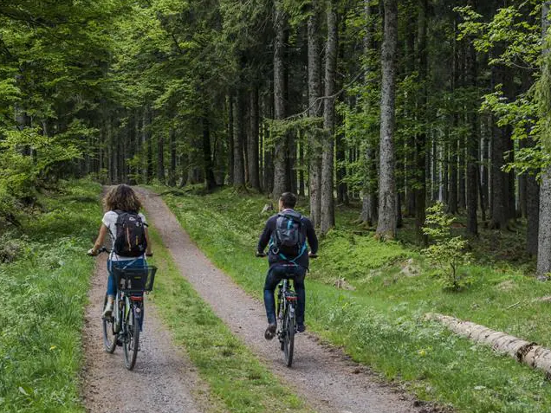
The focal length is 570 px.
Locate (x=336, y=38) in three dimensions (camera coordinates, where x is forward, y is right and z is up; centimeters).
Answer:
(2196, 235, 647)

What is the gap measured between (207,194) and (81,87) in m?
17.7

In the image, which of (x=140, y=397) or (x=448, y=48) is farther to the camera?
(x=448, y=48)

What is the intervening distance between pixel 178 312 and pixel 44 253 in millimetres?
6543

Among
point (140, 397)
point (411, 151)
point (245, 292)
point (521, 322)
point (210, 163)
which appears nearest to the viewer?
point (140, 397)

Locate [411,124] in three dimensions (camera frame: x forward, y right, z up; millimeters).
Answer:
(21950, 5171, 3146)

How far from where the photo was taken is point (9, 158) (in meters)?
20.6

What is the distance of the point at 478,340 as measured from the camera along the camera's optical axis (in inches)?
376

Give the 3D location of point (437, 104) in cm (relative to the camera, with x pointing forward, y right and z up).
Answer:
(2218, 622, 395)

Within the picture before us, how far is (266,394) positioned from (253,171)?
2959cm

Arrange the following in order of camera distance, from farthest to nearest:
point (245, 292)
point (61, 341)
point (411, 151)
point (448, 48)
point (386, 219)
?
point (448, 48)
point (411, 151)
point (386, 219)
point (245, 292)
point (61, 341)

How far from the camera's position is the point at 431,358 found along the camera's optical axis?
8172 mm

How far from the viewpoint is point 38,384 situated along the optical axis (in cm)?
625

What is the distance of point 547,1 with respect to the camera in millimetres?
13208

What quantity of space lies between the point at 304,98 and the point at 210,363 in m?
30.7

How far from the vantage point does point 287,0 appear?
20.2m

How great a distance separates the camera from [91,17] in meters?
19.5

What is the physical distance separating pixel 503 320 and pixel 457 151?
15267 millimetres

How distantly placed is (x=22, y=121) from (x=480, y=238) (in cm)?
2126

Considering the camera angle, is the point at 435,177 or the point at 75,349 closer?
the point at 75,349

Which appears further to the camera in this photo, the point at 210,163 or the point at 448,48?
the point at 210,163

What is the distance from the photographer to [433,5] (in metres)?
26.6

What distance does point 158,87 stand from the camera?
3631 centimetres
